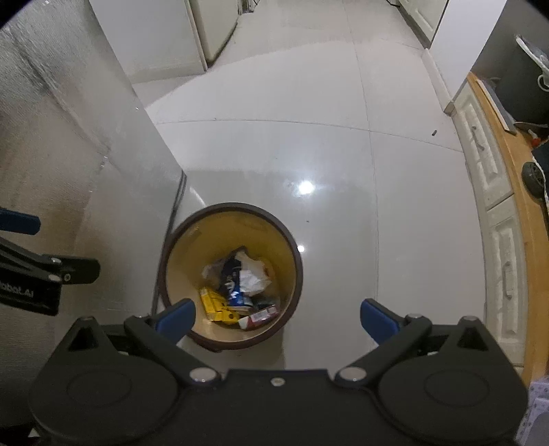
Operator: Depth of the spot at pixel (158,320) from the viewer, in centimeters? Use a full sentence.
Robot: Along the camera's viewing axis, the spot at pixel (158,320) is 9.4 cm out.
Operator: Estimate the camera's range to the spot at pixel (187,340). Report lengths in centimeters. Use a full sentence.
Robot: The spot at pixel (187,340) sits 61.6 cm from the camera.
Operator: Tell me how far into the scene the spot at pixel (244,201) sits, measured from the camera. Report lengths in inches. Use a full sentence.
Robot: Relative to the camera, the spot at pixel (244,201) sits at a depth of 29.0 in.
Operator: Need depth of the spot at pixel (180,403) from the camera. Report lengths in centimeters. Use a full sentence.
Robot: Along the camera's viewing axis, the spot at pixel (180,403) is 4.4 cm out.
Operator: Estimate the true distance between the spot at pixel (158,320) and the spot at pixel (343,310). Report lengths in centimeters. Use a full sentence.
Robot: The distance of the spot at pixel (158,320) from the spot at pixel (343,310) is about 60.6 cm.
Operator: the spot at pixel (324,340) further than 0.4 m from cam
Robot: Yes
